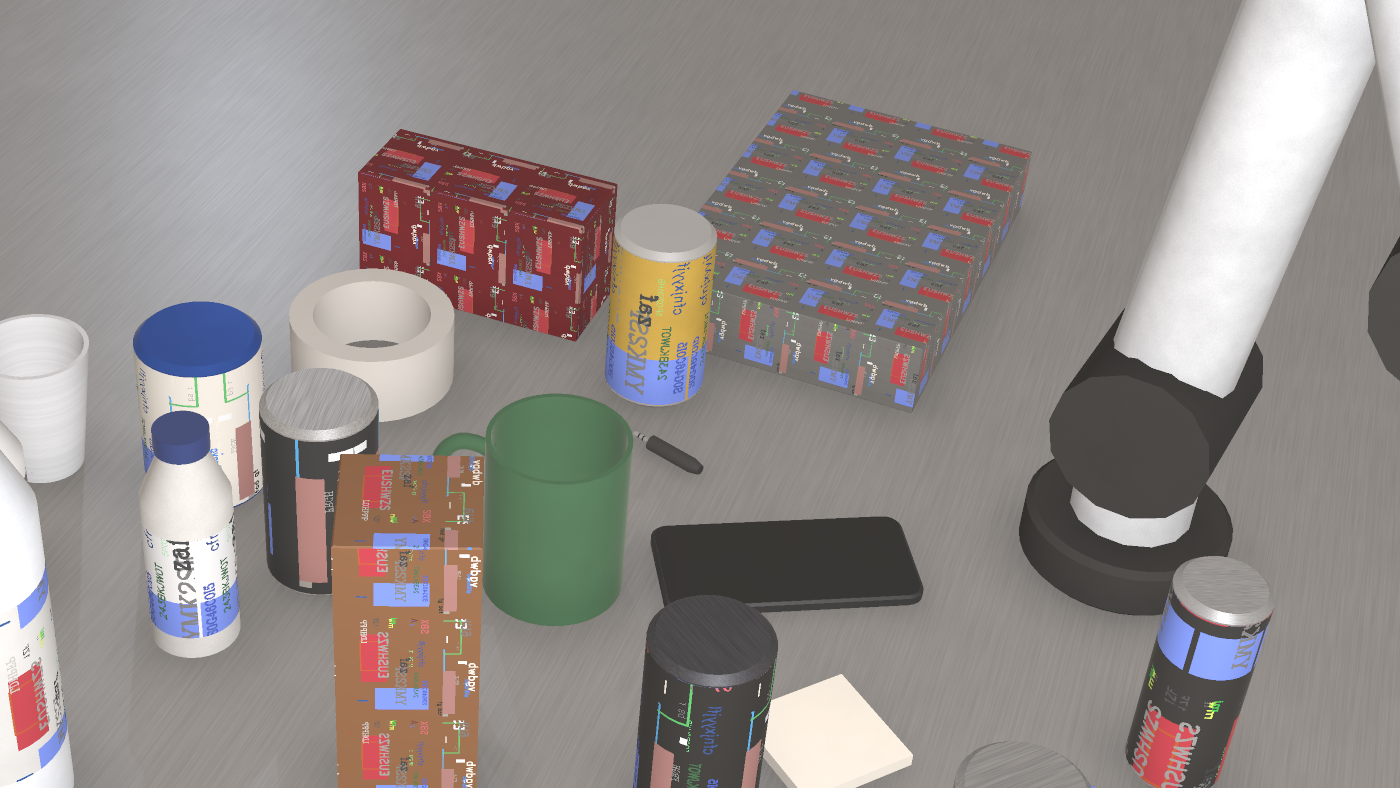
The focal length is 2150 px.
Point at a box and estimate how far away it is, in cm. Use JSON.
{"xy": [490, 231], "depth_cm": 144.2}
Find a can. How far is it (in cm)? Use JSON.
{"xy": [308, 467], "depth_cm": 118.5}
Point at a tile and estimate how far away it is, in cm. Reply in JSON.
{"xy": [830, 738], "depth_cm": 117.8}
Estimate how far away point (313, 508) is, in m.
1.202
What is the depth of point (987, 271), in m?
1.585
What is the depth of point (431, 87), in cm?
173.8
